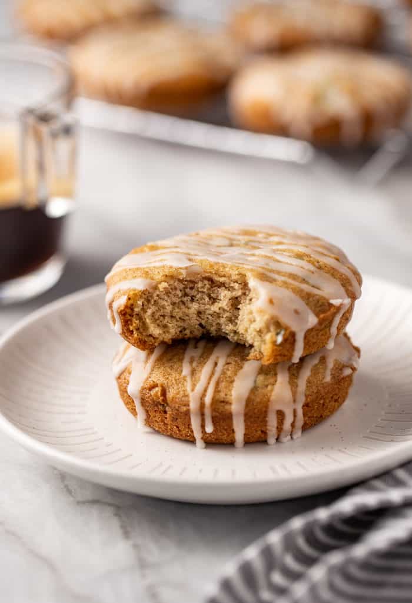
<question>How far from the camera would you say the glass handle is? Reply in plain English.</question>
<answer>Approximately 455 millimeters.</answer>
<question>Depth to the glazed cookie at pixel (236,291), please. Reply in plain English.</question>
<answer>Looks like 333 millimeters.</answer>
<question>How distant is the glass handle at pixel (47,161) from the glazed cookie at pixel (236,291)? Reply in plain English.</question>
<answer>It's about 146 millimeters.</answer>
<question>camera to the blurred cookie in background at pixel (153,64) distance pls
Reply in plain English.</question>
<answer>Close to 619 millimeters.</answer>
